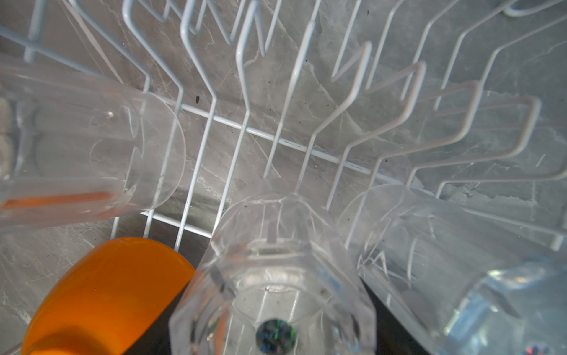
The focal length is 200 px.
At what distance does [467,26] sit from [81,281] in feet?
1.07

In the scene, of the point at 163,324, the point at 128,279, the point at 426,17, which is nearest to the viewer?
the point at 163,324

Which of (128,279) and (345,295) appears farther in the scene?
(128,279)

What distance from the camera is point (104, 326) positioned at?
108 millimetres

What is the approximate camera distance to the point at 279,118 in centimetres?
16.9

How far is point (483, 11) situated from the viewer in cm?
16.1

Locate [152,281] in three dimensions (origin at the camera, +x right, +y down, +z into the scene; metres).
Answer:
(-0.080, 0.066, 0.128)

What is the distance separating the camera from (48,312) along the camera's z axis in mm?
113

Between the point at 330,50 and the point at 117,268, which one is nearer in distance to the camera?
the point at 117,268

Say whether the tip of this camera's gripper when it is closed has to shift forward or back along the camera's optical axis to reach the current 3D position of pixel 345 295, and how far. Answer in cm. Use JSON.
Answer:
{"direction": "back", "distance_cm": 2.8}

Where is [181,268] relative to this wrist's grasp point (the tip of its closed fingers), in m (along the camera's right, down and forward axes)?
(-0.067, 0.014, 0.048)

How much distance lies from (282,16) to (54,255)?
284 mm

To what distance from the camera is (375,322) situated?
6.4 cm

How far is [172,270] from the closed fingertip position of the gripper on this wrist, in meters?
0.09

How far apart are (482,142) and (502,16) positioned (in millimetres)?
94

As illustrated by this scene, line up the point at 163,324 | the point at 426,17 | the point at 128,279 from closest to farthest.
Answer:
the point at 163,324, the point at 128,279, the point at 426,17

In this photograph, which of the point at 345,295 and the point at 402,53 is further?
the point at 402,53

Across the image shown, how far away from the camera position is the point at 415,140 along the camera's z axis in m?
0.17

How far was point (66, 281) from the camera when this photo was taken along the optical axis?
0.12 metres

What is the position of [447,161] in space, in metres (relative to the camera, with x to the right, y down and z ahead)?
(0.146, -0.008, 0.170)

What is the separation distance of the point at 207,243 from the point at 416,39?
0.24 m

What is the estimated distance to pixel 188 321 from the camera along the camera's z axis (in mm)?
67

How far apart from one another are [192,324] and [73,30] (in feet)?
0.77

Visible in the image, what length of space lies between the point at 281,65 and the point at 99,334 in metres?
0.20

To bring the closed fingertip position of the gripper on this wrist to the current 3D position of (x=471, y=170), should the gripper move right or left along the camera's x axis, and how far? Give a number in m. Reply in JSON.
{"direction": "right", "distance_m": 0.169}

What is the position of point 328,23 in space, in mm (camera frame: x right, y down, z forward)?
(42, -114, 163)

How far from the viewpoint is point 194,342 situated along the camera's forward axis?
65mm
